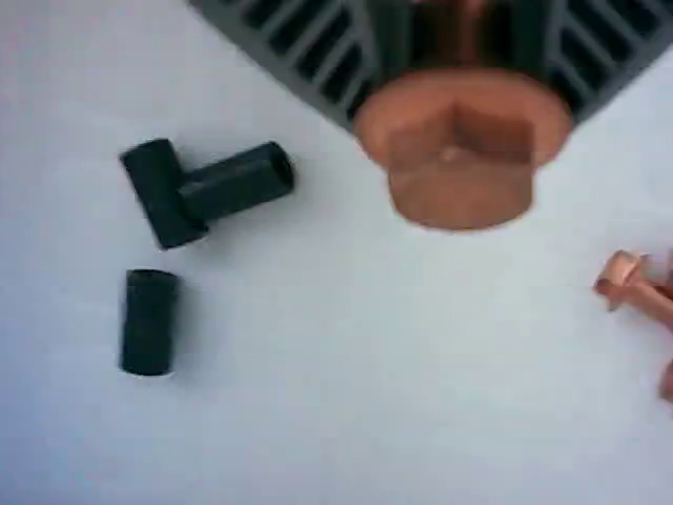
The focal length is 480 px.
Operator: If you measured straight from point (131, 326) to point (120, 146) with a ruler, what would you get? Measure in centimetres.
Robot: 11.1 cm
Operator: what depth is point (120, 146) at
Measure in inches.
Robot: 11.7 in
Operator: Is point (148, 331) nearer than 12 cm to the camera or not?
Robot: No
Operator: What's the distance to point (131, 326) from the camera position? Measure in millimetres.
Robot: 281 mm
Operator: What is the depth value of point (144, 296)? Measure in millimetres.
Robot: 283 mm
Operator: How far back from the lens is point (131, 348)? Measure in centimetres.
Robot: 28.0 cm
